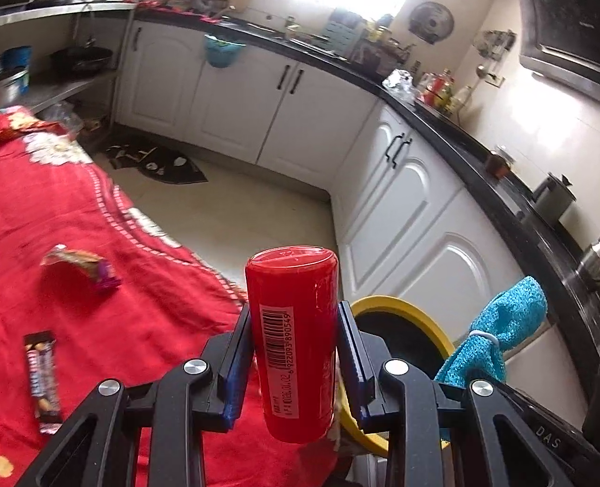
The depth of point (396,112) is 103.0 centimeters.
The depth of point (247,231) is 124.7 centimeters.
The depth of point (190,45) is 102.9 centimeters.
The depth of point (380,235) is 92.6 centimeters.
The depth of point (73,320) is 18.7 centimeters.
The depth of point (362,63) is 147.7 centimeters.
